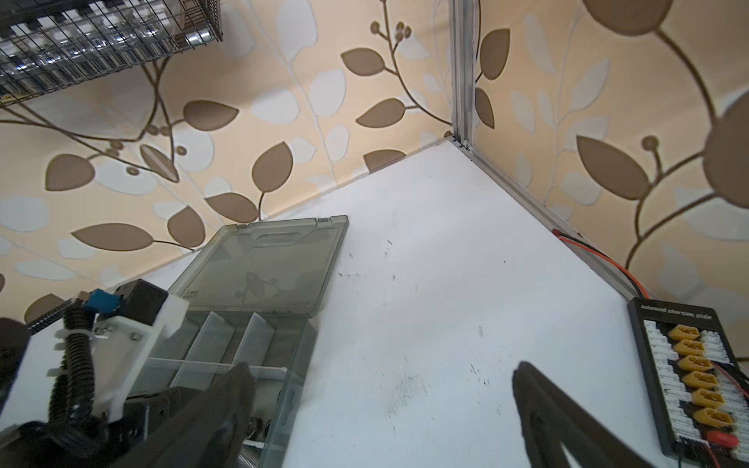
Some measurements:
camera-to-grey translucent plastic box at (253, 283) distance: 18.1 inches
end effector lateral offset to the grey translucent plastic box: Left: 8.8 inches
